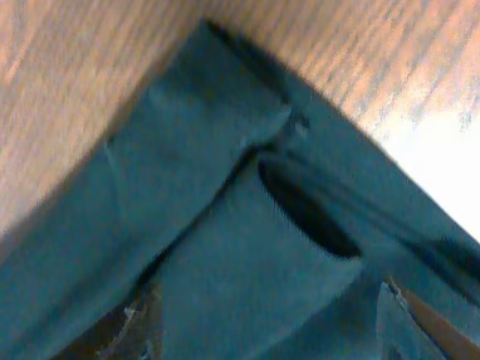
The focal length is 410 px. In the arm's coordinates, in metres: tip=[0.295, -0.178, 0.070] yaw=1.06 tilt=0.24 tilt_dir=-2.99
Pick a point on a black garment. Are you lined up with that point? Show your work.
Black garment: pixel (240, 196)
Spot straight below the gripper: (293, 208)
Error right in the image ~ -0.022 m
Error up in the image ~ 0.004 m
Image right, in the arm's axes = (cos(yaw), sin(yaw)) = (cos(1.06), sin(1.06)) = (0.489, 0.872)
Image up, in the arm's axes = (-sin(yaw), cos(yaw)) = (-0.872, 0.489)
Move = error right * image right + error up * image up = -0.022 * (0.489, 0.872) + 0.004 * (-0.872, 0.489) = (-0.014, -0.017) m
Target = tip + move = (0.295, -0.178) + (-0.014, -0.017) = (0.281, -0.195) m
Distance to move = sqrt((-0.014)**2 + (-0.017)**2) = 0.022 m
Lined up (within 0.02 m)? 0.022 >= 0.02, so no
